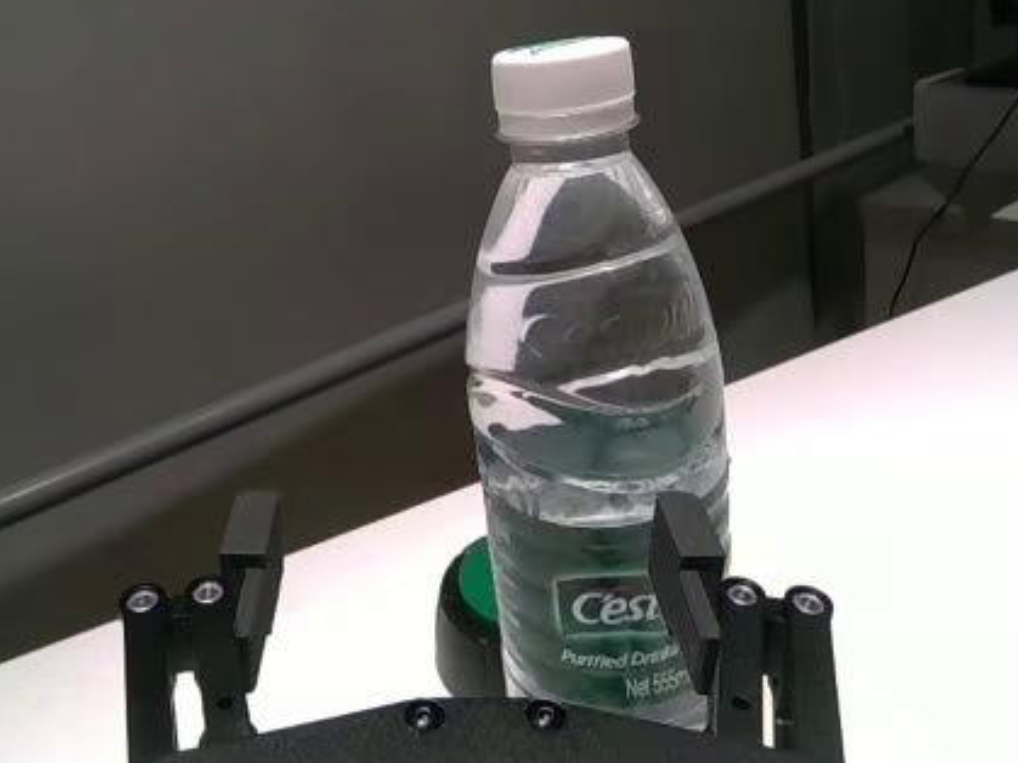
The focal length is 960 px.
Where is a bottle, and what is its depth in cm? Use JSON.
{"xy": [596, 382], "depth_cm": 22.0}
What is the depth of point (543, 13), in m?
1.025
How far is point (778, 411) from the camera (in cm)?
49.4
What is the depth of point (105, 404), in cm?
83.2
